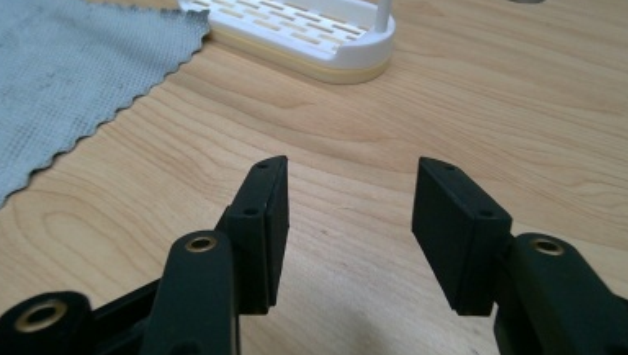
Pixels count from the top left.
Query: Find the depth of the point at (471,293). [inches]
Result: about 3.0in
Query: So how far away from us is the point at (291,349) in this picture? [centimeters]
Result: about 12.4cm
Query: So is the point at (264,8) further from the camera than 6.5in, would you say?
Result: yes
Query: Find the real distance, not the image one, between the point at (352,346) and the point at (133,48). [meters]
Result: about 0.231m
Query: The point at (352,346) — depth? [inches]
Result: about 4.9in
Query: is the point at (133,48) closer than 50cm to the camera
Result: yes
